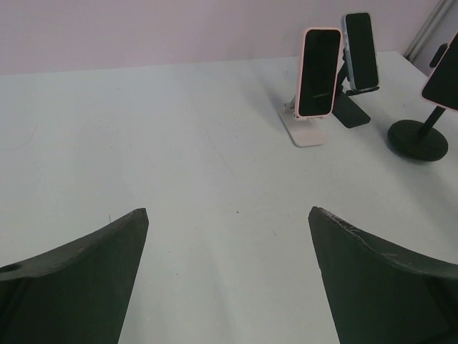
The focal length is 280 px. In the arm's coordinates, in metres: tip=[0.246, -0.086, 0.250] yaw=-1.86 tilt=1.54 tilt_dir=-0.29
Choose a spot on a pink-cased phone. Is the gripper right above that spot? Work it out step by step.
Pink-cased phone: at (298, 117)
Going straight down, the gripper lands at: (207, 310)
Offset right in the picture ≈ 0.150 m
Offset up in the picture ≈ 0.323 m
Picture right, in the arm's axes = (cos(yaw), sin(yaw)) = (cos(-1.86), sin(-1.86)) = (-0.285, -0.958)
Picture up, in the arm's axes = (-sin(yaw), cos(yaw)) = (0.958, -0.285)
Move = offset right × picture right + offset up × picture up = 0.150 × (-0.285, -0.958) + 0.323 × (0.958, -0.285) = (0.267, -0.236) m
New position = tip + move = (0.246, -0.086) + (0.267, -0.236) = (0.513, -0.322) m
Distance to move = √(0.267² + (-0.236)²) = 0.356 m
Lined up (within 0.02 m)? 0.356 ≥ 0.02, so no
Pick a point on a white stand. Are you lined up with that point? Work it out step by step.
White stand: at (304, 132)
Going straight down, the gripper lands at: (207, 310)
Offset right in the picture ≈ 0.178 m
Offset up in the picture ≈ 0.331 m
Picture right, in the arm's axes = (cos(yaw), sin(yaw)) = (cos(-1.86), sin(-1.86)) = (-0.285, -0.958)
Picture up, in the arm's axes = (-sin(yaw), cos(yaw)) = (0.958, -0.285)
Move = offset right × picture right + offset up × picture up = 0.178 × (-0.285, -0.958) + 0.331 × (0.958, -0.285) = (0.266, -0.265) m
New position = tip + move = (0.246, -0.086) + (0.266, -0.265) = (0.512, -0.351) m
Distance to move = √(0.266² + (-0.265)²) = 0.375 m
Lined up (within 0.02 m)? 0.375 ≥ 0.02, so no
